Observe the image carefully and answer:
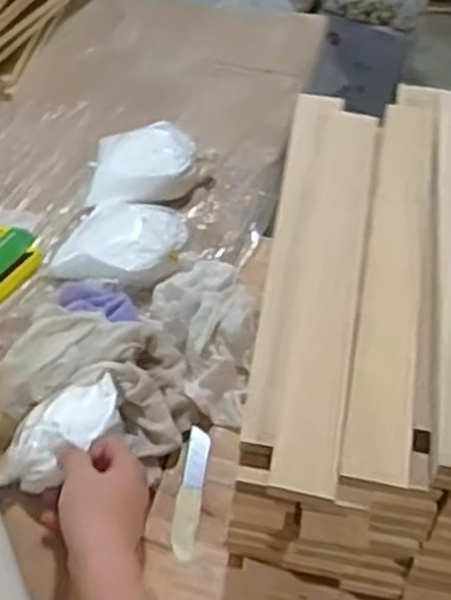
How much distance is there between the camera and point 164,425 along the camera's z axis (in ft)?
2.21

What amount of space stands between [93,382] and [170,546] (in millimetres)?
149

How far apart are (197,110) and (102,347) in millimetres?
399

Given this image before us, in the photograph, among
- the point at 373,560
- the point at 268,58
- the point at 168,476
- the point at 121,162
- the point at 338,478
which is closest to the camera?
the point at 338,478

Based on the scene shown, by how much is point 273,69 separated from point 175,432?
1.799 ft

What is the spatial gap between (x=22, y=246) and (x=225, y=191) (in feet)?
0.74

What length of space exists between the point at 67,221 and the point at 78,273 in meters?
0.10

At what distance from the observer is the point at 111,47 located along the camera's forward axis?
3.463 ft

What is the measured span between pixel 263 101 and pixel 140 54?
17.5 centimetres

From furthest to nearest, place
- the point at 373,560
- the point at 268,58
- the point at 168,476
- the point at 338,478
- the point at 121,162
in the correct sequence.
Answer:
the point at 268,58
the point at 121,162
the point at 168,476
the point at 373,560
the point at 338,478

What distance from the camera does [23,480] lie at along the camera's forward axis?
0.65 meters

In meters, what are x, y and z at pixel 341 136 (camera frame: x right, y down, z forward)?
(0.095, -0.135, 0.694)

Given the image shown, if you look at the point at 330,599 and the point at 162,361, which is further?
the point at 162,361

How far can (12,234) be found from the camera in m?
0.81

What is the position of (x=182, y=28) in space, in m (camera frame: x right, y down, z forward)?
(-0.057, -0.353, 1.082)

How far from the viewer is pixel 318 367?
1.799ft

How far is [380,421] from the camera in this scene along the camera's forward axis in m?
0.52

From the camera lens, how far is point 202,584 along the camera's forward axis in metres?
0.62

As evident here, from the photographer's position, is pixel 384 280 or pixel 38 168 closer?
pixel 384 280

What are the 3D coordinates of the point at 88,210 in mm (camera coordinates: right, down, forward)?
(-143, -93, 857)

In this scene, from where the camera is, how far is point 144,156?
2.803ft

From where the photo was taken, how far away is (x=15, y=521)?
0.64m

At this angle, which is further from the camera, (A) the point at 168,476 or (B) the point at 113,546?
(A) the point at 168,476
